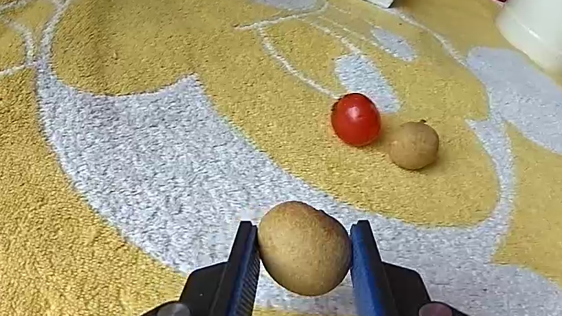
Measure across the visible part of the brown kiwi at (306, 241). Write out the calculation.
Real size ~ 2.4 cm
Opposite edges: (281, 286), (323, 212)
Size in the image = sqrt((323 - 281)**2 + (286 - 212)**2) = 85 px
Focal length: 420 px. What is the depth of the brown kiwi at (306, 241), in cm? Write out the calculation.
Distance = focal length * real size / size in the image = 420 * 2.4 / 85 = 11.9 cm
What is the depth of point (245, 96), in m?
0.238
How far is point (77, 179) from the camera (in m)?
0.163
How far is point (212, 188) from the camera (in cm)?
18.4
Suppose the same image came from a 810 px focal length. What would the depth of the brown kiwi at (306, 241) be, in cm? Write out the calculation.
Distance = focal length * real size / size in the image = 810 * 2.4 / 85 = 22.9 cm
